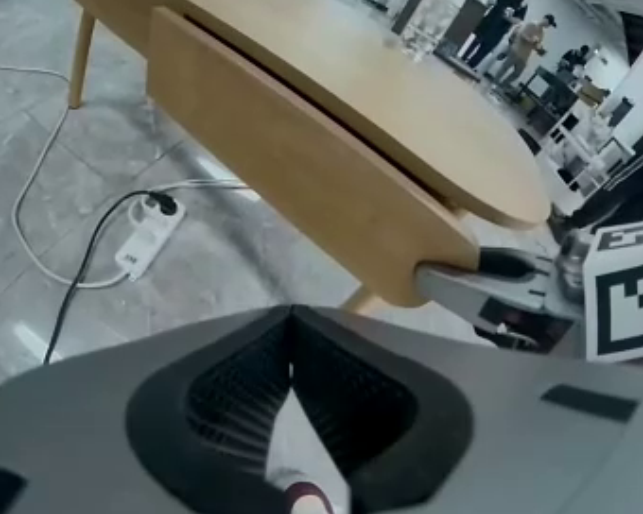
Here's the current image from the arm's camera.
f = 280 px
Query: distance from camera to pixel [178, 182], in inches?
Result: It's about 23.1 in away.
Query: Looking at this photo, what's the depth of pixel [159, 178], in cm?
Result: The camera is 56.6 cm from pixel [159, 178].
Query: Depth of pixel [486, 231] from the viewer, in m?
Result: The depth is 1.135 m.
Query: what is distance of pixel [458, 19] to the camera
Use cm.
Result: Roughly 125.6 cm from the viewpoint.
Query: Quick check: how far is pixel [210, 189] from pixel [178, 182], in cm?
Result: Approximately 7.8 cm.
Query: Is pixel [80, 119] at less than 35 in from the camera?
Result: yep
